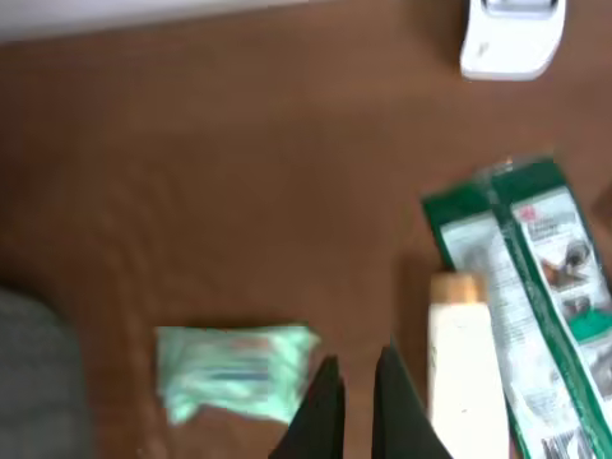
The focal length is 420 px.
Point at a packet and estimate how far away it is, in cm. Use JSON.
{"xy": [235, 370], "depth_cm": 36.8}
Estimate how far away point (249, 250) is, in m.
0.413
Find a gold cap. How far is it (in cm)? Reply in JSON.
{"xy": [458, 287], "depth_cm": 35.9}
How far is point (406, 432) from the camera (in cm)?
6.3
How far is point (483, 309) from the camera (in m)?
0.354
